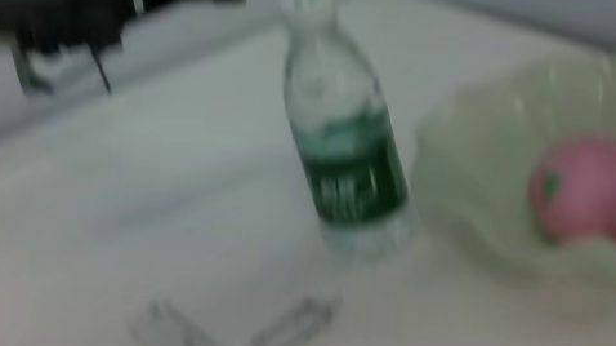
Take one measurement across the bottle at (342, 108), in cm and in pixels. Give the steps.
True span: about 5.6 cm
Opposite edges: (290, 126), (382, 96)
Apparent span = sqrt((382 - 290)^2 + (126 - 96)^2) = 97 px
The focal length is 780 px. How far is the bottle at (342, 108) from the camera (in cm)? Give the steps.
Depth = focal length * true span / apparent span = 780 * 5.6 / 97 = 45.0 cm
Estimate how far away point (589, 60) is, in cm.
52.7
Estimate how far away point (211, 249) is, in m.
0.540
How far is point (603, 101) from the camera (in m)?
0.515
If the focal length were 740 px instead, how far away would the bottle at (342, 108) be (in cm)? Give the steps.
Depth = focal length * true span / apparent span = 740 * 5.6 / 97 = 42.7 cm
